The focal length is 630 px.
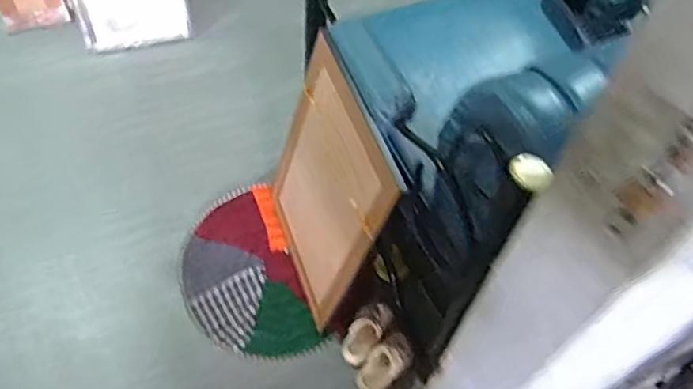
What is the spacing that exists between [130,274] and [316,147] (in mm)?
588

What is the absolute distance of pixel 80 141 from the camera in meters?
1.826

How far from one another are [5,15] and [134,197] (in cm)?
81.7

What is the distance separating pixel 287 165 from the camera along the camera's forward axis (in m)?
1.585

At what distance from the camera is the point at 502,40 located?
4.873ft

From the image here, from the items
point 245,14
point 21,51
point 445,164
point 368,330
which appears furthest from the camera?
point 245,14

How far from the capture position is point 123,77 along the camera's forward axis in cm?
195.8

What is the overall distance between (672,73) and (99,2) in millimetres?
1854

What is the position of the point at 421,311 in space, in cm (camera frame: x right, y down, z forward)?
(16.9, 26.5, 141.6)

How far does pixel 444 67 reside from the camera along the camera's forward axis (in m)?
1.425

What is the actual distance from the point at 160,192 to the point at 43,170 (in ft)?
1.170

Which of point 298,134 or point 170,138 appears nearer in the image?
point 298,134

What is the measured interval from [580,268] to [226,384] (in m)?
0.986

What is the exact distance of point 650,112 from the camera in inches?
19.92

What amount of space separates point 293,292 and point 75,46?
115.0cm

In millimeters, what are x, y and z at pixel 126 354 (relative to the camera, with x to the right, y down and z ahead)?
(-504, 368, 1439)

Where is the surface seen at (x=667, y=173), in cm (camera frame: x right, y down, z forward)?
(25.8, -1.7, 50.4)

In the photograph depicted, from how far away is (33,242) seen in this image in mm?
1616

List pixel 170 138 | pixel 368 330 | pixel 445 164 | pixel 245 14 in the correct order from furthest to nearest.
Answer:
pixel 245 14, pixel 170 138, pixel 368 330, pixel 445 164

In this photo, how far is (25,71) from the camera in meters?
2.021

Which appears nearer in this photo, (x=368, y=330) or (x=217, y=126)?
(x=368, y=330)

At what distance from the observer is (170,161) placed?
1.759 metres
